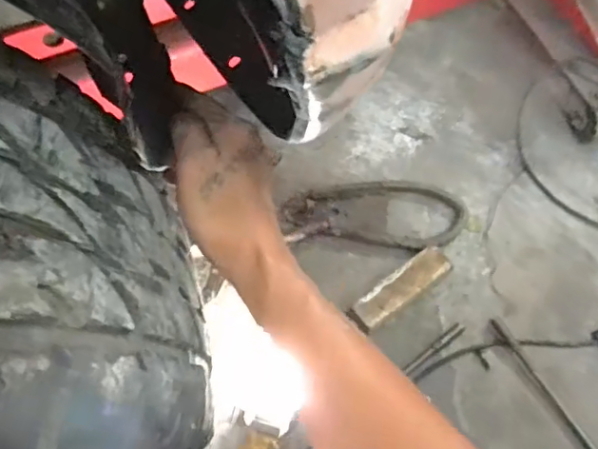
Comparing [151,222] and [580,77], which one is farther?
[580,77]

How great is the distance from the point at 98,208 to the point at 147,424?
114mm

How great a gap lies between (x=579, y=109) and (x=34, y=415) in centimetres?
84.1

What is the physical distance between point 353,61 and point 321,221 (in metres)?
0.547

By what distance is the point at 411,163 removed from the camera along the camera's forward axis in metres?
0.872

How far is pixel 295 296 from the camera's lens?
1.074 feet

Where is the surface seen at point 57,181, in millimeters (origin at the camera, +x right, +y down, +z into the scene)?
(-117, -21, 275)

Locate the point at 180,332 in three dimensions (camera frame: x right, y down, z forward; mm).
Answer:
(-71, 64, 337)

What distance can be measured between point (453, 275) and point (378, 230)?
118 millimetres

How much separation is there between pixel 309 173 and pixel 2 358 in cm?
67.4

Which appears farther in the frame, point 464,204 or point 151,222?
point 464,204

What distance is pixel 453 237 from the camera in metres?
0.797

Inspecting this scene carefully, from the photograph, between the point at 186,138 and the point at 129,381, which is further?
the point at 186,138

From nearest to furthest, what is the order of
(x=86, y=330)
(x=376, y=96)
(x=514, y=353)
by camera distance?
(x=86, y=330) → (x=514, y=353) → (x=376, y=96)

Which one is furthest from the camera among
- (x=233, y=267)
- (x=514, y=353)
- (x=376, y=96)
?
(x=376, y=96)

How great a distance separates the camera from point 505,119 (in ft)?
3.021

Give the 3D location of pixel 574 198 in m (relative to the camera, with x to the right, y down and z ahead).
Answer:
(0.399, -0.038, 0.833)

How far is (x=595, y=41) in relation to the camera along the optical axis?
0.780m

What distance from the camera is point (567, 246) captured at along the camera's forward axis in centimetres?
80.6

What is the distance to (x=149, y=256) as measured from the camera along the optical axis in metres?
0.330

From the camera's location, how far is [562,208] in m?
0.829

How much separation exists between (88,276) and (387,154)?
66.2 cm

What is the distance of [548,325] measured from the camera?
0.760 metres
